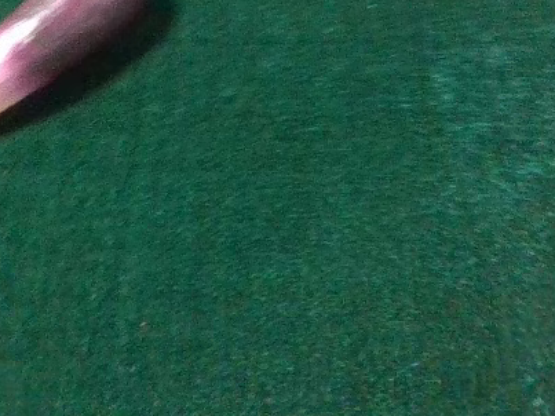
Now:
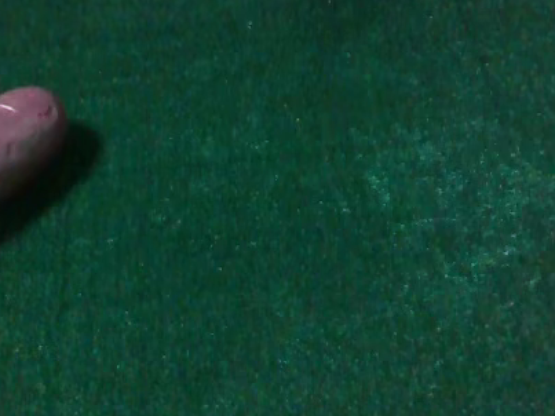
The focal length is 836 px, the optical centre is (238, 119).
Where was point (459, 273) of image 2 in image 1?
[505, 179]
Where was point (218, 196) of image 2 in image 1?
[284, 77]
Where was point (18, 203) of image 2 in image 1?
[96, 61]
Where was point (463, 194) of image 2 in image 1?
[522, 102]
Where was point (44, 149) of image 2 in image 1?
[124, 14]
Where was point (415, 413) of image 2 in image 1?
[442, 304]
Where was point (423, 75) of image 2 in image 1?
out of view
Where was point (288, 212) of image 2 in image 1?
[350, 101]
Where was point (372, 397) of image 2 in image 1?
[405, 285]
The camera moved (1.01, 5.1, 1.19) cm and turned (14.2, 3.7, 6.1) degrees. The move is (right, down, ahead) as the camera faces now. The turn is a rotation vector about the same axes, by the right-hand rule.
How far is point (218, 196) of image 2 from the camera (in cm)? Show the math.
In image 1: (284, 77)
Lens distortion: small
Corrected for the turn = (284, 77) rotated by (-14.2, -3.7, -6.1) degrees = (237, 284)
Disparity in y = 284 - 196 = 88 px
Pixels from centre = 284 - 119 = 165 px
Depth = (focal length × move down - pixels from centre × move ahead) / disparity = (836 × 5.1 - 165 × 1.19) / 88 = (4263.6 - 196.35) / 88 = 4067.25 / 88 = 46.2 cm
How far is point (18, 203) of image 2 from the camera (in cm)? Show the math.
In image 1: (96, 61)
Lens distortion: small
Corrected for the turn = (96, 61) rotated by (-14.2, -3.7, -6.1) degrees = (43, 289)
Disparity in y = 289 - 203 = 86 px
Pixels from centre = 289 - 119 = 170 px
Depth = (focal length × move down - pixels from centre × move ahead) / disparity = (836 × 5.1 - 170 × 1.19) / 86 = (4263.6 - 202.3) / 86 = 4061.3 / 86 = 47.2 cm
